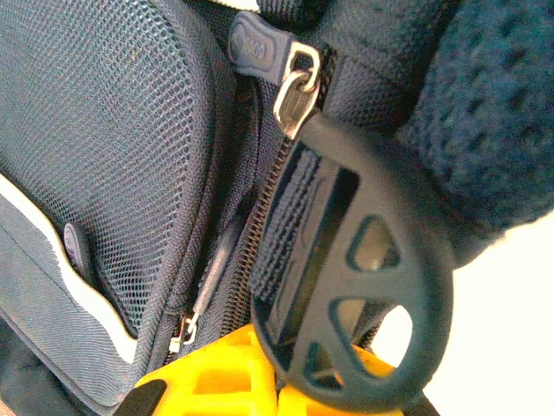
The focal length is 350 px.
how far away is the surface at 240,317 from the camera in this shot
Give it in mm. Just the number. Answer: 95
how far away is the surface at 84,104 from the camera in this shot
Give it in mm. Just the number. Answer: 115
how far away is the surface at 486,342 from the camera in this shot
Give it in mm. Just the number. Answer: 112
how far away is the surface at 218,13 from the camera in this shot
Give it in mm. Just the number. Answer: 90
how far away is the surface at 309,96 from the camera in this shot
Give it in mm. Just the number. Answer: 74
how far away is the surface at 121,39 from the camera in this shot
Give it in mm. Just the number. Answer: 97
